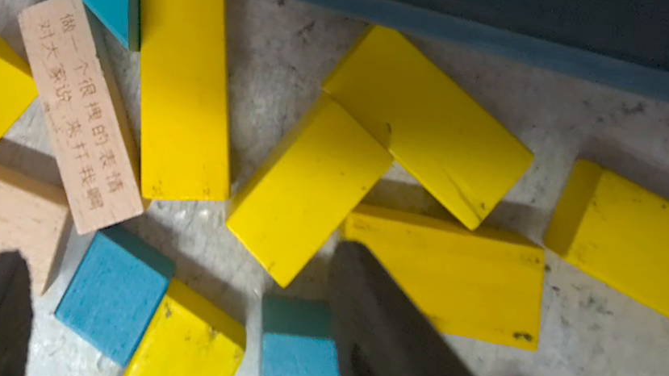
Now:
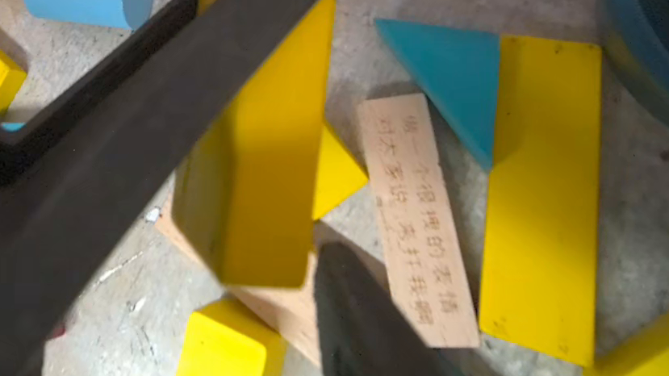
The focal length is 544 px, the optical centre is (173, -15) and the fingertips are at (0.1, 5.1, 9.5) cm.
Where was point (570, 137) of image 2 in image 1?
[202, 4]
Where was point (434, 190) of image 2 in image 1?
[94, 81]
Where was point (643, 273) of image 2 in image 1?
[269, 106]
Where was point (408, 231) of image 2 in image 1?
[75, 127]
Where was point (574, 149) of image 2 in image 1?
[206, 14]
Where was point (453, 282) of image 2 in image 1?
[117, 162]
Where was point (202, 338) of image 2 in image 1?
out of view
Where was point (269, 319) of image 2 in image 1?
out of view
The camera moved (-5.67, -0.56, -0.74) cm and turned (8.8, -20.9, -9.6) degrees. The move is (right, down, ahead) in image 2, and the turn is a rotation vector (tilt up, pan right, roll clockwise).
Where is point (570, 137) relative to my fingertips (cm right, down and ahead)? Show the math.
In image 1: (202, 4)
Lens distortion: small
With the camera's turn undone = (202, 4) rotated by (-8.8, 20.9, 9.6) degrees = (405, 118)
Shift in x = 405 - 570 = -165 px
Pixels from centre = 405 - 173 = 232 px
Depth = (focal length * move right - pixels from centre * move ahead) / shift = (544 * (-5.67) - 232 * (-0.74)) / (-165) = (-3084.48 - (-171.68)) / (-165) = -2912.8 / (-165) = 17.7 cm
Right of the camera ≈ 13.0 cm
Down from the camera ≈ 4.6 cm
From the fingertips = (right, down, depth) - fingertips = (13.0, 4.6, 17.7) - (0.1, 5.1, 9.5) = (12.9, -0.5, 8.2) cm
Between the fingers? no
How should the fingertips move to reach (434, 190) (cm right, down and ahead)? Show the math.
In image 1: (94, 81)
Lens distortion: small
With the camera's turn undone = (94, 81) rotated by (-8.8, 20.9, 9.6) degrees = (272, 174)
Shift in x = 272 - 434 = -162 px
Pixels from centre = 272 - 173 = 99 px
Depth = (focal length * move right - pixels from centre * move ahead) / shift = (544 * (-5.67) - 99 * (-0.74)) / (-162) = (-3084.48 - (-73.26)) / (-162) = -3011.22 / (-162) = 18.6 cm
Right of the camera ≈ 8.9 cm
Down from the camera ≈ 6.5 cm
From the fingertips = (right, down, depth) - fingertips = (8.9, 6.5, 18.6) - (0.1, 5.1, 9.5) = (8.8, 1.4, 9.1) cm
Between the fingers? no
